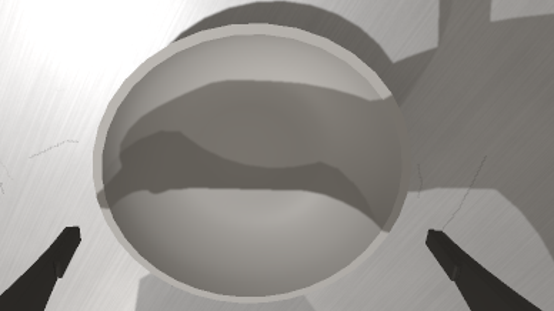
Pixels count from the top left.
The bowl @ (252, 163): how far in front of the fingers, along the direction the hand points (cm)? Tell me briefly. The axial distance from the jaws to the bowl @ (252, 163) is 3.6 centimetres.
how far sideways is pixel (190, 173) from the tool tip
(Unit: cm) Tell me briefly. The arm's lateral step to align the jaws with pixel (190, 173) is 2.2 centimetres left.
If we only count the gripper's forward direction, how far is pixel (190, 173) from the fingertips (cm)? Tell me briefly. The along-axis distance from the fingertips to pixel (190, 173) works out to 3.7 centimetres.
